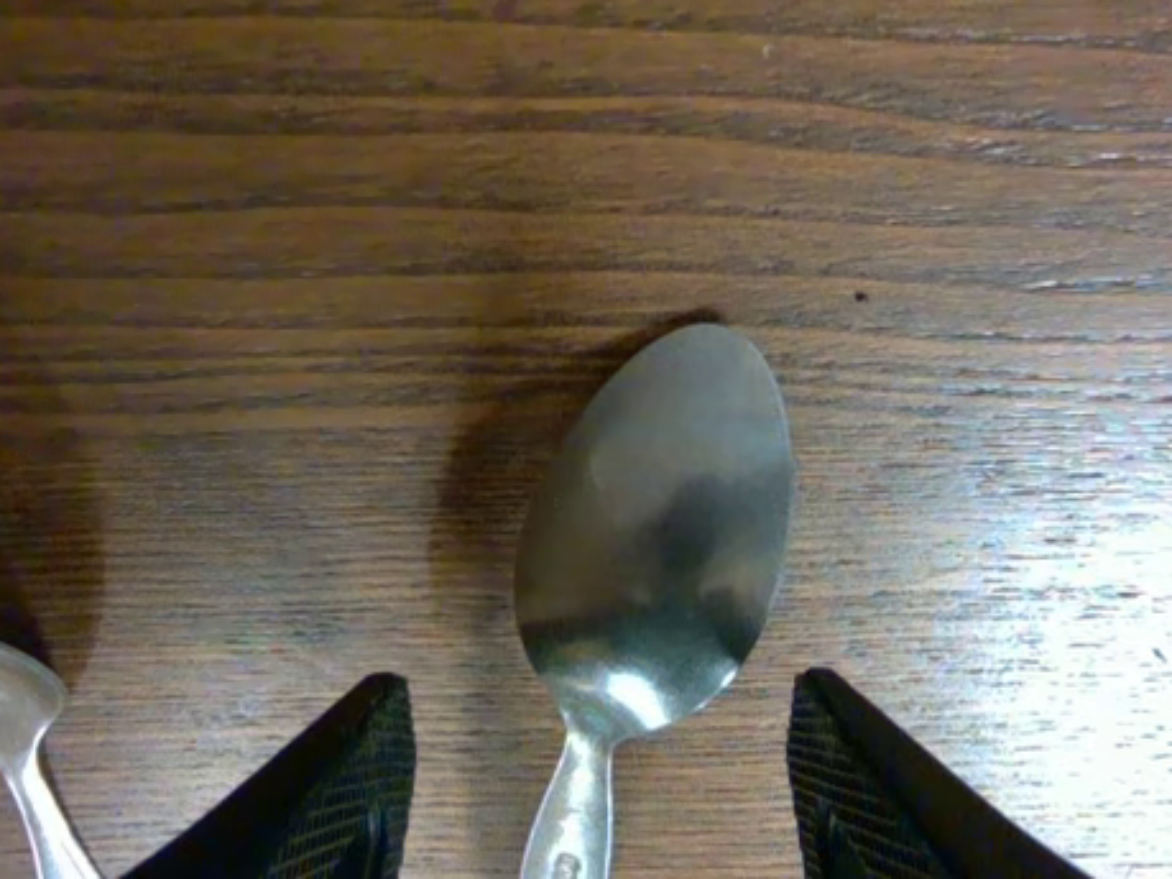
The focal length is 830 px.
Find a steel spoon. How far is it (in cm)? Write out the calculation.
Location: (654, 535)
Edges: (513, 574), (758, 635)
Size in pixels = sqrt((758 - 513)**2 + (635 - 574)**2) = 252 px
Physical size ~ 3.0 cm
Distance = focal length * physical size / size in pixels = 830 * 3.0 / 252 = 9.9 cm
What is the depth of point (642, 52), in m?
0.08
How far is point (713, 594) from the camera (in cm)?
9.4
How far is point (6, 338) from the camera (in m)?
0.09
